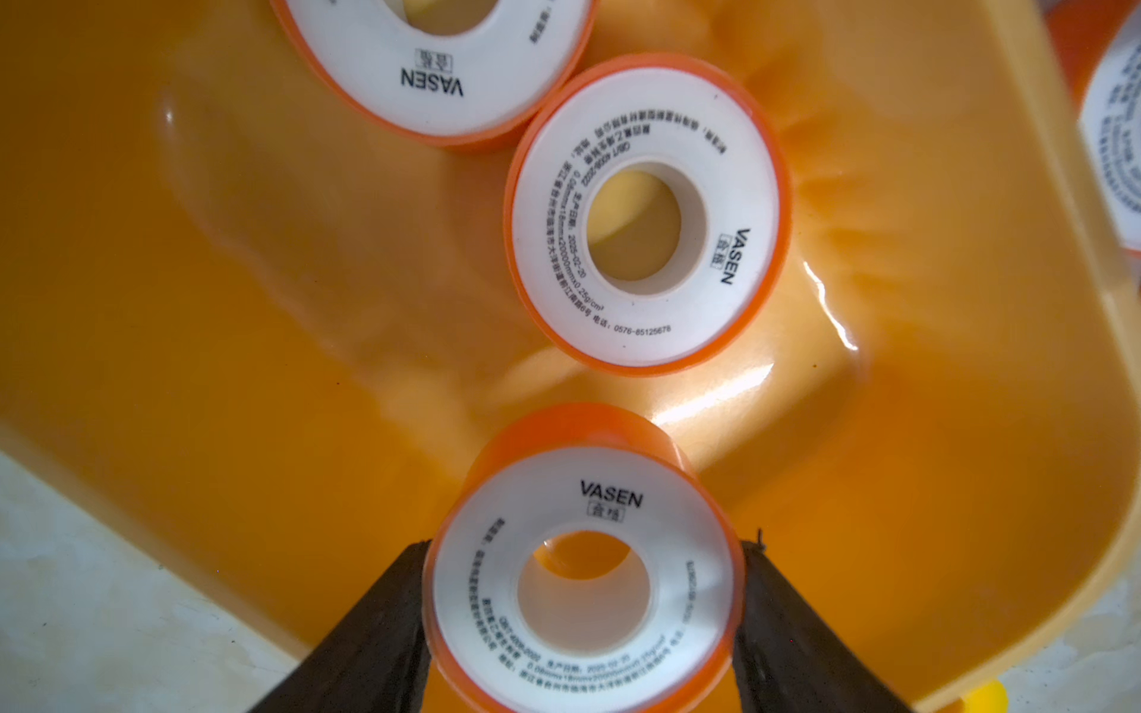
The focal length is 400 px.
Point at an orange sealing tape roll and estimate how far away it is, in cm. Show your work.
Pixel: (556, 630)
Edges: (427, 558), (742, 558)
Size in pixels = 742 - 427 = 315 px
Real size ~ 6.4 cm
Distance = focal length * real size / size in pixels = 400 * 6.4 / 315 = 8.1 cm
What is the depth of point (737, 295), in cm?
10.1
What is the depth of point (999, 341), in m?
0.090
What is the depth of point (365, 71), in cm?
8.5
